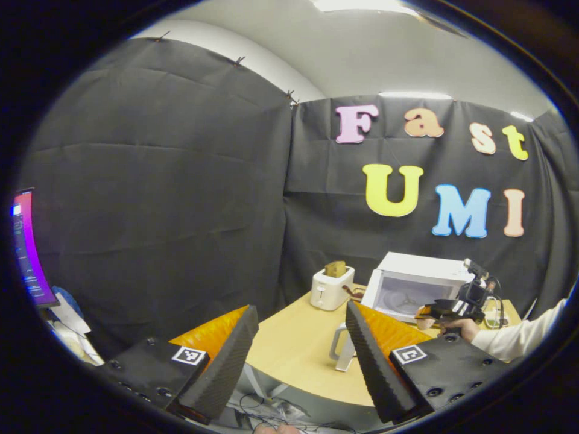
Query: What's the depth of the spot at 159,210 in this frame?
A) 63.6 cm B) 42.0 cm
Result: A
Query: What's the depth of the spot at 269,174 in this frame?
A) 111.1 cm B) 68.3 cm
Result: A
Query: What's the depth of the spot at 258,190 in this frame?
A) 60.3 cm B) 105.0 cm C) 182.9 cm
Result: B
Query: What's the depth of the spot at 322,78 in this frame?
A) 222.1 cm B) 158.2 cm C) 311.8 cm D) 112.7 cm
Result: A
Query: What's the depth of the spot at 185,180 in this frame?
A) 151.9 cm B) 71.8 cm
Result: B
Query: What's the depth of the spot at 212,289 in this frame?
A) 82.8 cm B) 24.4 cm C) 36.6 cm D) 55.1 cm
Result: A
